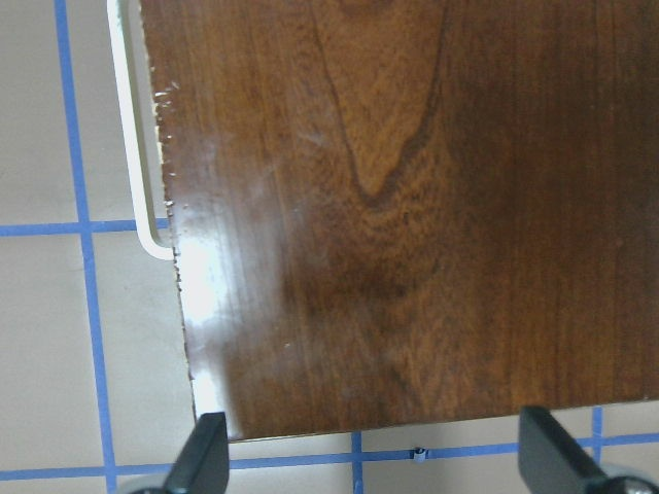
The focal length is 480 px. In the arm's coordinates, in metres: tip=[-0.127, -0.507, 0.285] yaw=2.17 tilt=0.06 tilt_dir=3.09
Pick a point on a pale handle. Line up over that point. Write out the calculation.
Pale handle: at (128, 134)
Going straight down, the gripper lands at: (353, 352)
Gap right in the image ≈ -0.125 m
Gap up in the image ≈ 0.118 m
Image right, in the arm's axes = (cos(yaw), sin(yaw)) = (cos(2.17), sin(2.17)) = (-0.564, 0.826)
Image up, in the arm's axes = (-sin(yaw), cos(yaw)) = (-0.826, -0.564)
Move = gap right · image right + gap up · image up = -0.125 · (-0.564, 0.826) + 0.118 · (-0.826, -0.564) = (-0.027, -0.170) m
New position = tip + move = (-0.127, -0.507) + (-0.027, -0.170) = (-0.154, -0.677) m
Length of the move = √((-0.027)² + (-0.170)²) = 0.172 m
Lined up before moving (within 0.02 m)? 0.172 ≥ 0.02, so no
